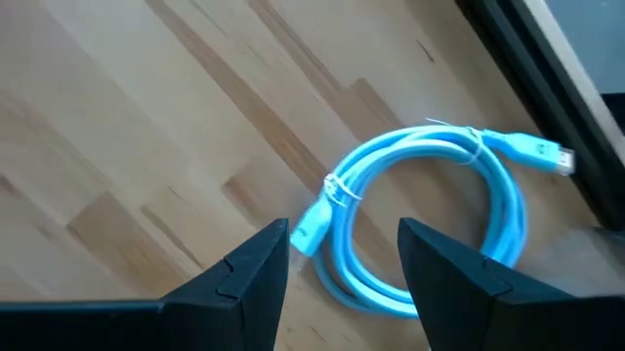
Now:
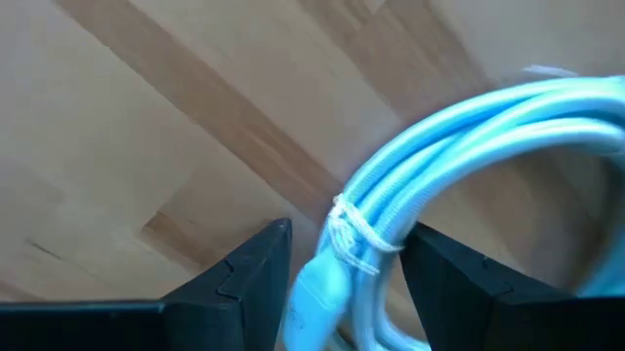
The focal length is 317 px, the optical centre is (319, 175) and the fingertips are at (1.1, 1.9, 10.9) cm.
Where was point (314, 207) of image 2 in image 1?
[314, 185]
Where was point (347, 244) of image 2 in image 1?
[333, 193]
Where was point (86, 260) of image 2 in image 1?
[191, 201]
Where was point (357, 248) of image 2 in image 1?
[338, 195]
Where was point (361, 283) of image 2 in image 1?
[338, 215]
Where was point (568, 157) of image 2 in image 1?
[453, 168]
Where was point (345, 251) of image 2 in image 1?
[332, 196]
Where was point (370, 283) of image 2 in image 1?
[343, 214]
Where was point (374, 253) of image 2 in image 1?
[346, 198]
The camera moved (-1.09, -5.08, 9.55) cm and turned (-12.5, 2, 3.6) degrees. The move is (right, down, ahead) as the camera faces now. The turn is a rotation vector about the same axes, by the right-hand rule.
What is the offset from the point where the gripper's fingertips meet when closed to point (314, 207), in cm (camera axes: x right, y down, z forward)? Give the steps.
Match in image 1: (314, 185)
Lens distortion: small
With the camera's turn undone = (314, 185) rotated by (12.5, -2, -3.6) degrees = (301, 116)
Shift in y = 116 - 207 = -91 px
Pixels from centre = 116 - 175 = -59 px
Depth = (focal length · move down - pixels from centre · move ahead) / shift = (317 · (-5.08) - (-59) · 9.55) / (-91) = (-1610.36 - (-563.45)) / (-91) = -1046.91 / (-91) = 11.5 cm
Right of the camera = (x - centre x) · depth / focal length = (314 - 319) · 11.5 / 317 = -0.2 cm
Down from the camera = (y - centre y) · depth / focal length = (207 - 175) · 11.5 / 317 = 1.2 cm
Offset = (right, down, depth) - fingertips = (-0.2, 1.2, 11.5) - (1.1, 1.9, 10.9) = (-1.3, -0.7, 0.6) cm
Would closing now pinch that exact spot? maybe
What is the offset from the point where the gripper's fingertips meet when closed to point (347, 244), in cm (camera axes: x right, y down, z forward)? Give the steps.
Match in image 1: (333, 193)
Lens distortion: small
With the camera's turn undone = (333, 193) rotated by (12.5, -2, -3.6) degrees = (321, 123)
Shift in y = 123 - 244 = -121 px
Pixels from centre = 123 - 175 = -52 px
Depth = (focal length · move down - pixels from centre · move ahead) / shift = (317 · (-5.08) - (-52) · 9.55) / (-121) = (-1610.36 - (-496.6)) / (-121) = -1113.76 / (-121) = 9.2 cm
Right of the camera = (x - centre x) · depth / focal length = (347 - 319) · 9.2 / 317 = 0.8 cm
Down from the camera = (y - centre y) · depth / focal length = (244 - 175) · 9.2 / 317 = 2.0 cm
Offset = (right, down, depth) - fingertips = (0.8, 2.0, 9.2) - (1.1, 1.9, 10.9) = (-0.3, 0.1, -1.7) cm
Would closing now pinch that exact spot? yes
